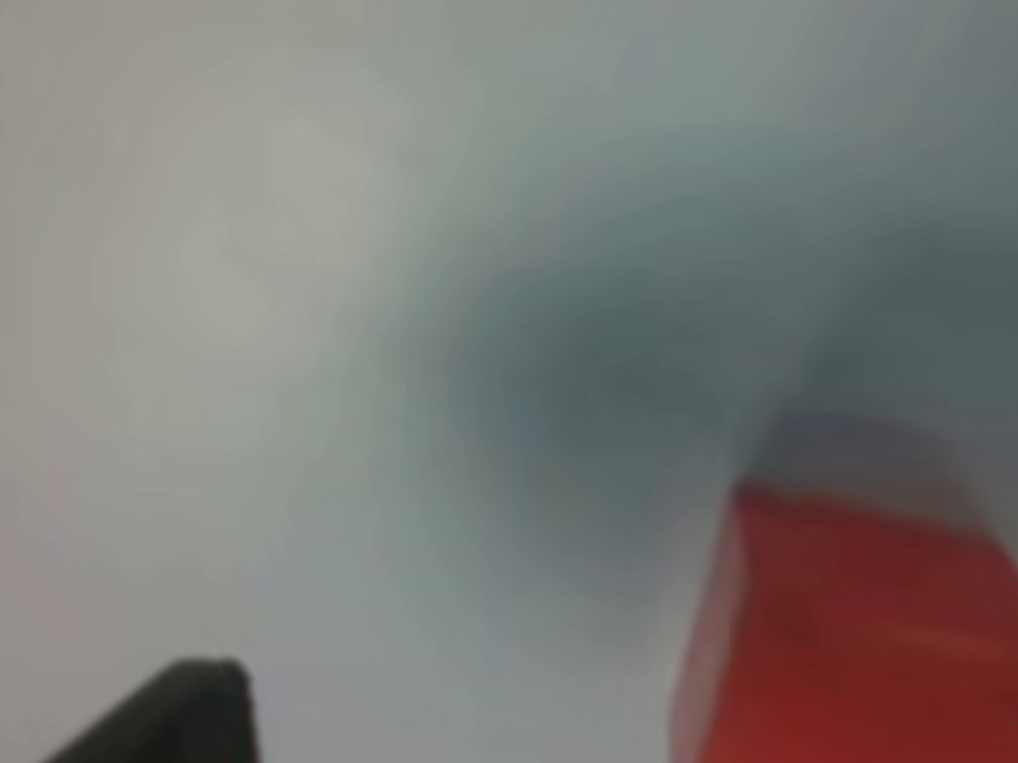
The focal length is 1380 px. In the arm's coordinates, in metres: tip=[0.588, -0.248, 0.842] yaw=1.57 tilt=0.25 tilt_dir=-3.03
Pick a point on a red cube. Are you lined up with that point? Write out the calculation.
Red cube: pixel (875, 727)
Going straight down, the gripper lands at: (676, 507)
Gap right in the picture ~ 0.022 m
Gap up in the picture ~ -0.015 m
Picture right, in the arm's axes = (cos(yaw), sin(yaw)) = (cos(1.57), sin(1.57)) = (0.001, 1.000)
Picture up, in the arm's axes = (-sin(yaw), cos(yaw)) = (-1.000, 0.001)
Move = gap right * picture right + gap up * picture up = 0.022 * (0.001, 1.000) + (-0.015) * (-1.000, 0.001) = (0.015, 0.022) m
Target = tip + move = (0.588, -0.248) + (0.015, 0.022) = (0.603, -0.226) m
Distance to move = sqrt(0.015**2 + 0.022**2) = 0.027 m
Lined up (within 0.02 m)? 0.027 >= 0.02, so no
